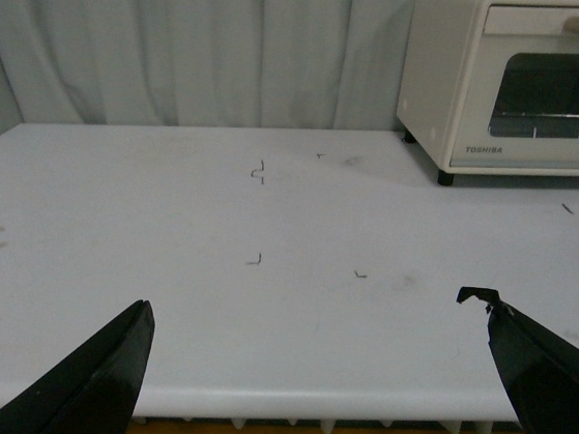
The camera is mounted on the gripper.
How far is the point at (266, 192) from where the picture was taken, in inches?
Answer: 20.6 inches
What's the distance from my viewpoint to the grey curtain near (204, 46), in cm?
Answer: 60.9 centimeters
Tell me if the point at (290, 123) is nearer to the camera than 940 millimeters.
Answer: Yes
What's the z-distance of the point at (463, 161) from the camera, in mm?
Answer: 507 millimeters
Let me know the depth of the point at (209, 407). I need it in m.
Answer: 0.276 meters
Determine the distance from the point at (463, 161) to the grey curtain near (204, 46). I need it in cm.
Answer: 39.9 centimeters
